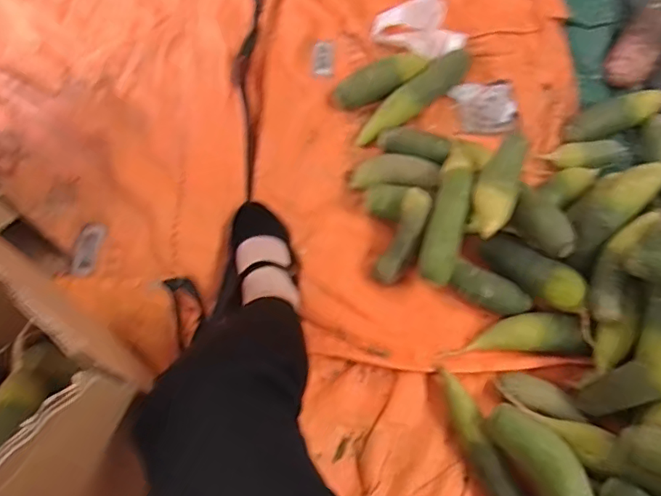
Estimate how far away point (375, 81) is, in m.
0.935
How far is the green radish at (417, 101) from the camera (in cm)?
93.3
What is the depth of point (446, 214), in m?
0.781
